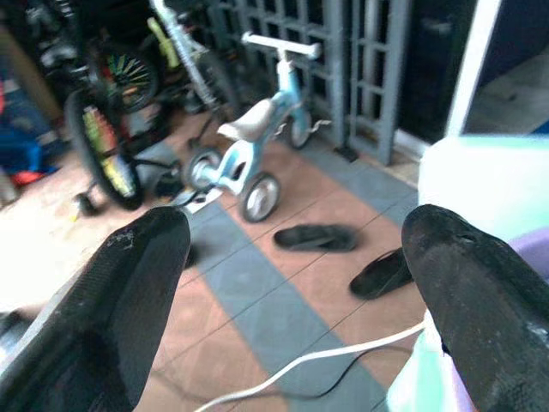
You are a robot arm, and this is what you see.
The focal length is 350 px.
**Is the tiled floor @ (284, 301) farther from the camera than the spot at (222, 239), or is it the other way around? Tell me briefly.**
I'd go with the spot at (222, 239).

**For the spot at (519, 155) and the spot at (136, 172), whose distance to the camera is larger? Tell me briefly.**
The more distant is the spot at (136, 172).

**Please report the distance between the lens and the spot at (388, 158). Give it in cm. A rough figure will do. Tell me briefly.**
Roughly 119 cm.

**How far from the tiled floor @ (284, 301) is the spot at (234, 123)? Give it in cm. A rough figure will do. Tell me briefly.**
About 58 cm, straight-line.

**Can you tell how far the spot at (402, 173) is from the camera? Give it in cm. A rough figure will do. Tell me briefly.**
Roughly 119 cm.

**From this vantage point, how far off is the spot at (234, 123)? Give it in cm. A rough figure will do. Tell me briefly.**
It's about 112 cm away.

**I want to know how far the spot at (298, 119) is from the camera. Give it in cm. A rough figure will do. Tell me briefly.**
Maybe 127 cm.

